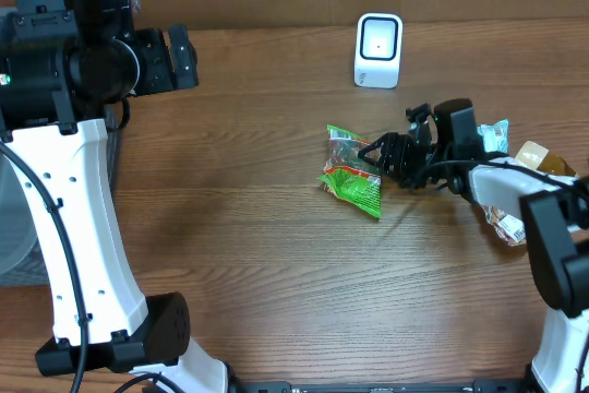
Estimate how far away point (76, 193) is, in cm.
38.0
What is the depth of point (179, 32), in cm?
54.6
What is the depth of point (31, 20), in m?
0.401
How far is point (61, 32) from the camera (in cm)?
40.5
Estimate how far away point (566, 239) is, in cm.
50.4
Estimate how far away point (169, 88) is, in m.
0.539
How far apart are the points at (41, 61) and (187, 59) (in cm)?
20.4
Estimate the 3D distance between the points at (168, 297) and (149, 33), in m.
0.273
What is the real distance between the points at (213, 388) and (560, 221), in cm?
46.9
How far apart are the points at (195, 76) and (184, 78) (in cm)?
1.2
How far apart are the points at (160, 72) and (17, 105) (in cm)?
18.9
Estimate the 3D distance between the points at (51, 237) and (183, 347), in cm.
17.6
